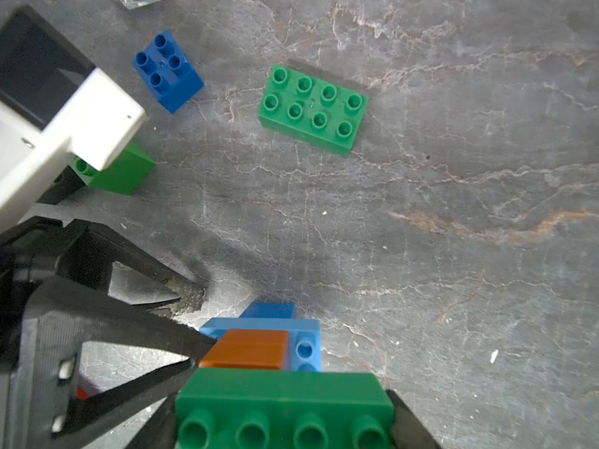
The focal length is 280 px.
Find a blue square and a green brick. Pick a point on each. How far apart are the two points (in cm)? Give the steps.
Blue square: pixel (168, 71), depth ≈ 18.4 cm
Green brick: pixel (120, 172), depth ≈ 18.5 cm
Offset across the image ≈ 7.0 cm
Depth offset = 18.5 - 18.4 = 0.1 cm
Total distance = √(offset across the image² + depth offset²) = √(7.0² + 0.1²) = 7.0 cm
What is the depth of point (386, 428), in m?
0.080
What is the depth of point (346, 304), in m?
0.195
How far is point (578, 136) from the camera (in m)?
0.177
